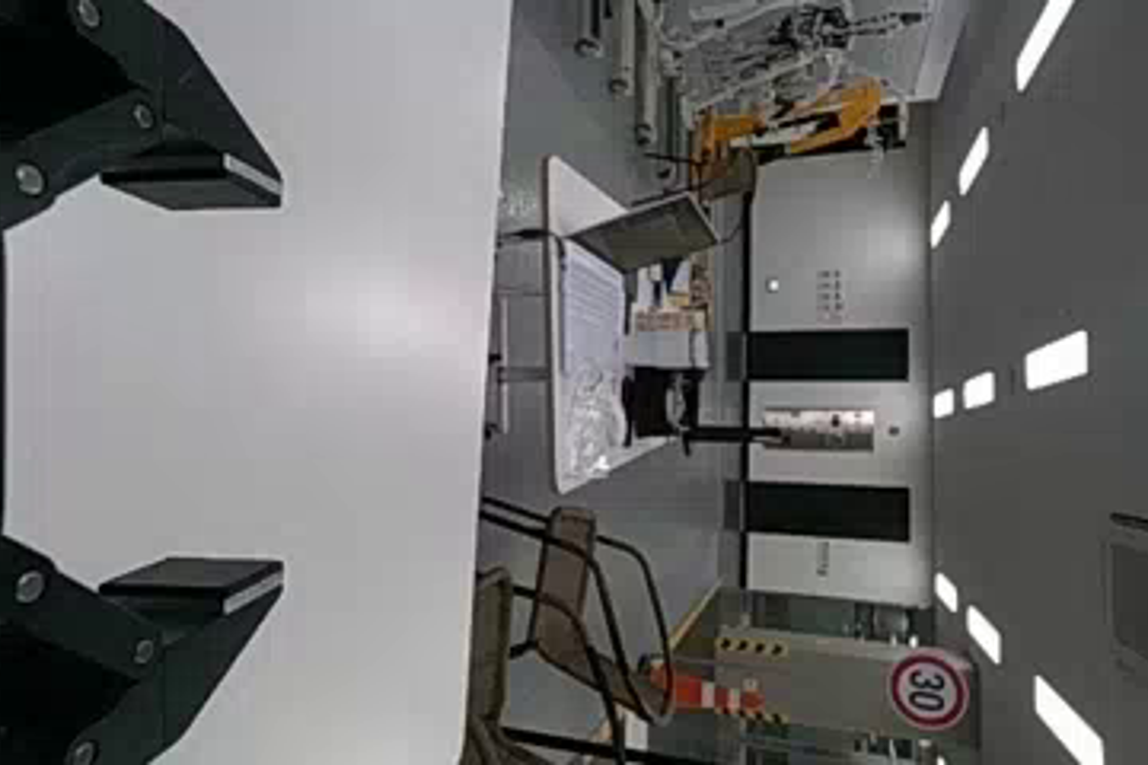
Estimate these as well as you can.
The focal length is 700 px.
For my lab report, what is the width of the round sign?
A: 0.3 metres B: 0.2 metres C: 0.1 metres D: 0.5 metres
D

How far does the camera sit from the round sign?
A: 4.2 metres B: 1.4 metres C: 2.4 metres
A

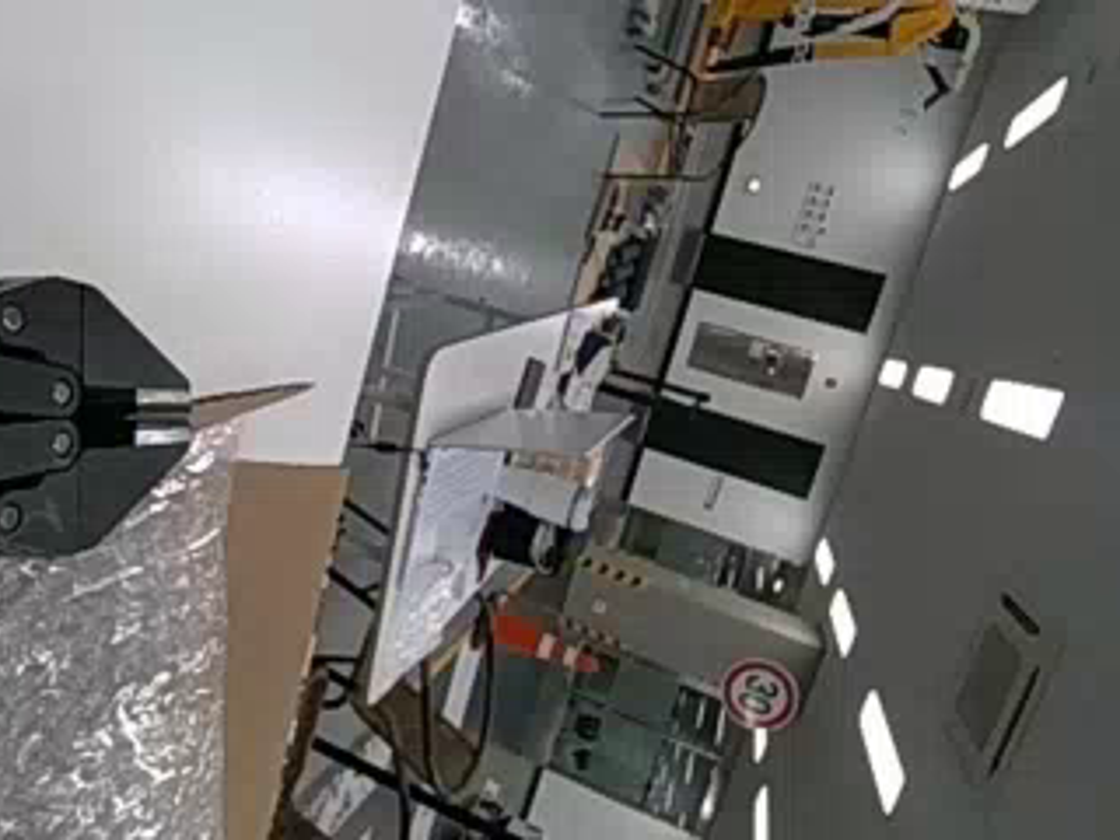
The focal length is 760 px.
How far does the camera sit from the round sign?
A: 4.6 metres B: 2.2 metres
A

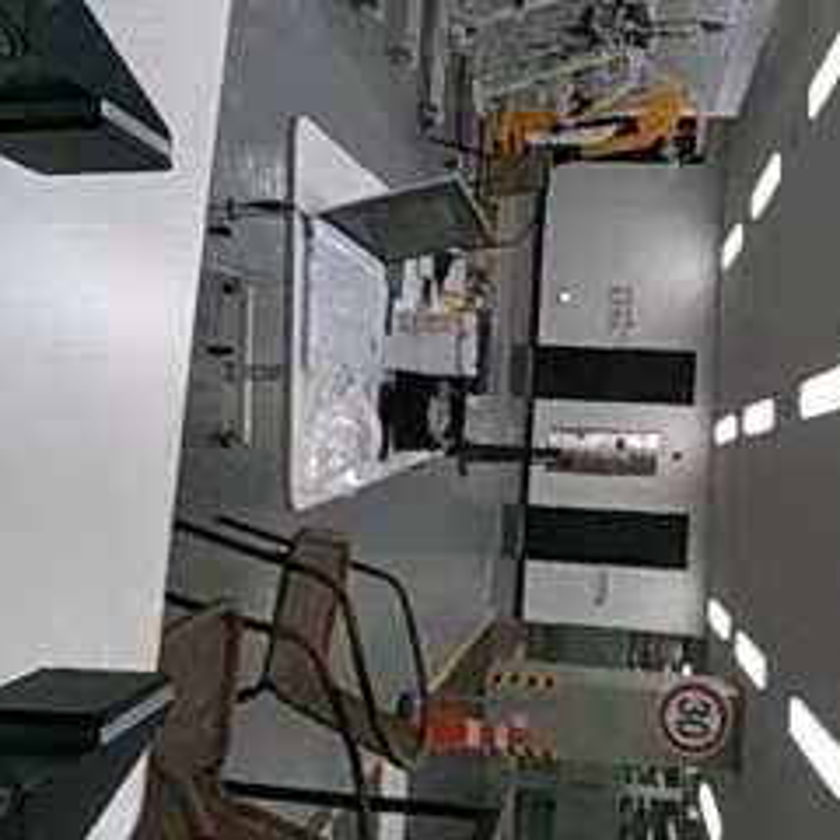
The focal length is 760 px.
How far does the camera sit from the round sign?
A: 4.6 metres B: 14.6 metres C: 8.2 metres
A

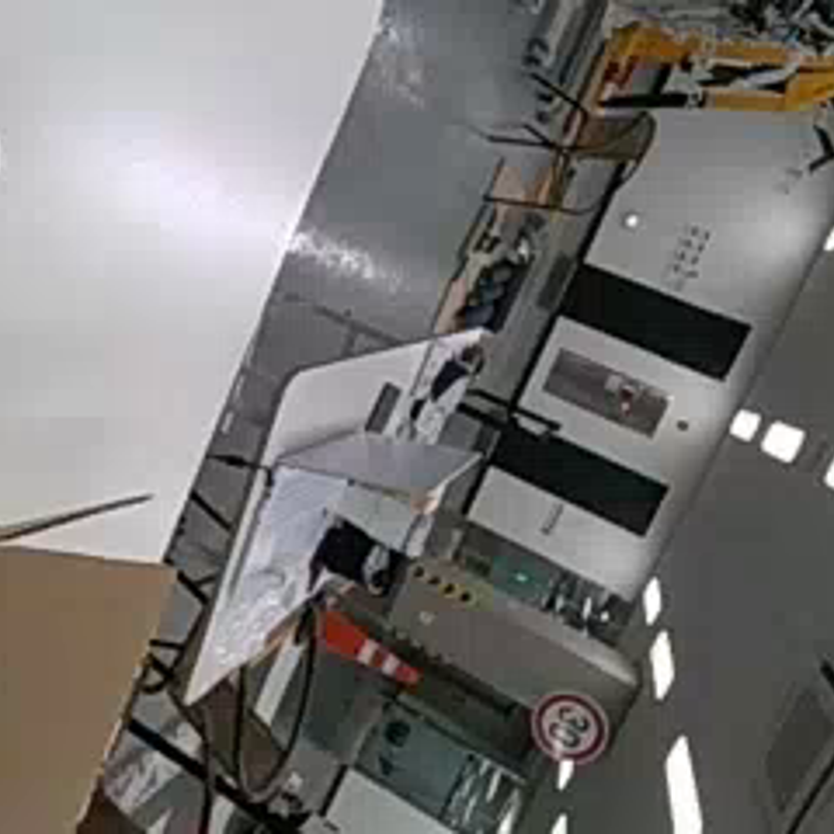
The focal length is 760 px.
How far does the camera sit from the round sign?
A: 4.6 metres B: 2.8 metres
A

